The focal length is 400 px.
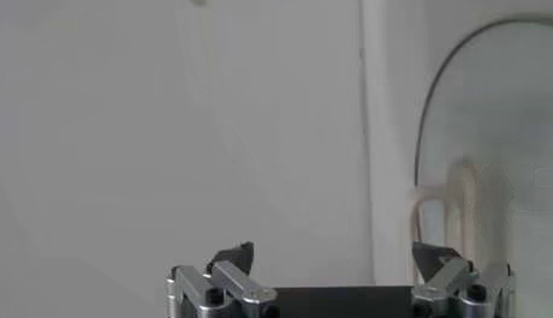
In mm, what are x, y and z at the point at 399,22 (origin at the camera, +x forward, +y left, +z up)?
(407, -131, 145)

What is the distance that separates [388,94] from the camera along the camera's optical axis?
468mm

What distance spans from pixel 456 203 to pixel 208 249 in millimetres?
408

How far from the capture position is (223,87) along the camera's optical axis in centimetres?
57.7

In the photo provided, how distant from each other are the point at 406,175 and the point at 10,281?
0.601 meters

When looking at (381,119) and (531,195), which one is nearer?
(531,195)

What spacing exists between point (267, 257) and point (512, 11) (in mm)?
497

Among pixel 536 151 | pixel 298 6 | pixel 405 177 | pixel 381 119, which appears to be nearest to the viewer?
pixel 536 151

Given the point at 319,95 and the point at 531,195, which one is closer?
the point at 531,195

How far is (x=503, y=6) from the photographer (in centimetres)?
23.0

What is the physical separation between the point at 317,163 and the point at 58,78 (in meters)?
0.384

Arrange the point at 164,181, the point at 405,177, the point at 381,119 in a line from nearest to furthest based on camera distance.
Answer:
the point at 405,177
the point at 381,119
the point at 164,181

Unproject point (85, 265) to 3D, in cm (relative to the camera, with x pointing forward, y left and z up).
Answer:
(62.4, 28.7, -16.2)

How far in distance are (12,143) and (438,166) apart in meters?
0.571

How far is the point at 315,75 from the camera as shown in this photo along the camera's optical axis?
1.895 feet

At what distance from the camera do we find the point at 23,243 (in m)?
0.616

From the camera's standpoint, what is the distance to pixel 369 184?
0.610 meters

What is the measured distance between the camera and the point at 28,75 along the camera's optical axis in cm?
56.9

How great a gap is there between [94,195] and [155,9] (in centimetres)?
28.1

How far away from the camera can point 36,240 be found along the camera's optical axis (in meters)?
0.616

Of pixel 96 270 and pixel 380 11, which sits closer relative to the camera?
pixel 380 11

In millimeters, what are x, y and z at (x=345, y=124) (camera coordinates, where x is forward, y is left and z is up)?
(592, -106, 53)

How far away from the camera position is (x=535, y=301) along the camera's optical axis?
227 mm
